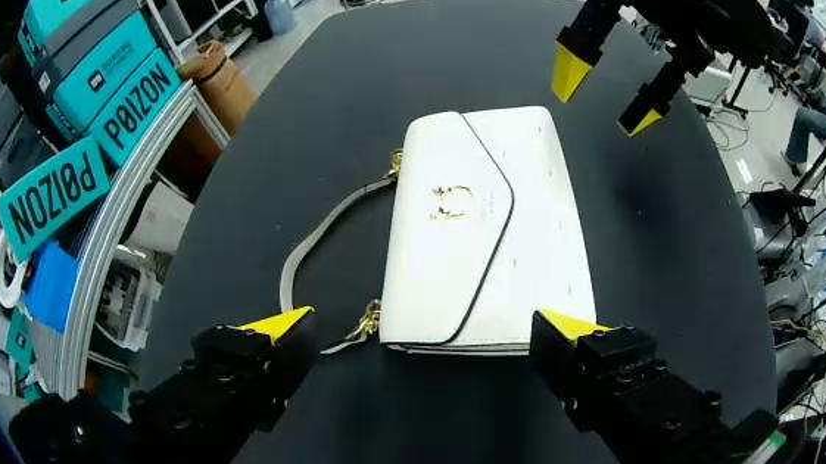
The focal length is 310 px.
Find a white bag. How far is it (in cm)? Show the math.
Pixel: (483, 226)
Opposite edges: (390, 231), (580, 231)
Apparent size = 580 - 390 = 190 px
True size: about 13.5 cm
Distance = focal length * true size / apparent size = 310 * 13.5 / 190 = 22.0 cm
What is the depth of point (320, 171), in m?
0.34
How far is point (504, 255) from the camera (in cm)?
19.0
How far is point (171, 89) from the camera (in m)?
0.67
